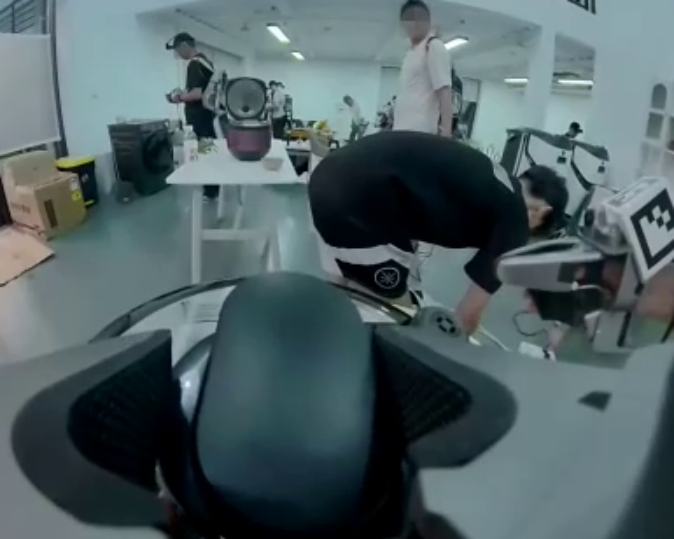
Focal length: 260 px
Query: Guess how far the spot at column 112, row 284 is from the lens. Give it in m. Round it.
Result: 1.3 m.
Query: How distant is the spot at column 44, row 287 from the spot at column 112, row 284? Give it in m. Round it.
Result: 0.5 m.
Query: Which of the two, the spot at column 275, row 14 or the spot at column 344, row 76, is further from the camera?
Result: The spot at column 344, row 76.
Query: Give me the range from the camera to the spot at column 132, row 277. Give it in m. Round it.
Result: 1.4 m.
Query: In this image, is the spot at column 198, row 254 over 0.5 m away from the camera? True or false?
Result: True.
